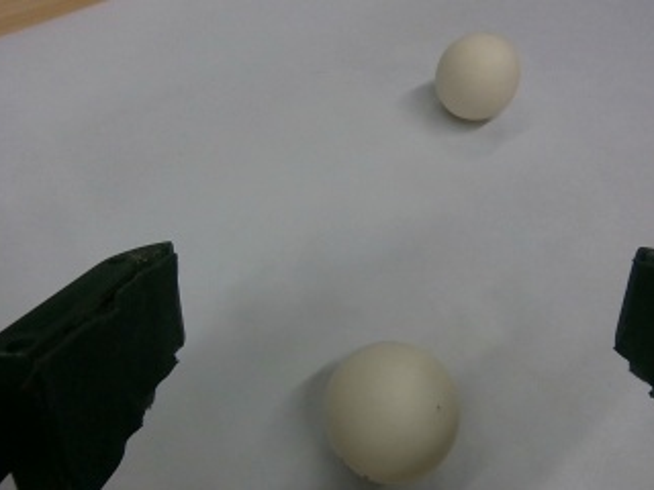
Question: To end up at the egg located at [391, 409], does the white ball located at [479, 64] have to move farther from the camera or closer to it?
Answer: closer

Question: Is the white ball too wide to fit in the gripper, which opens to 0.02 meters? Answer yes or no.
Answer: Yes.

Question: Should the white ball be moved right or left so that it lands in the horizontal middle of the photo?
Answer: left

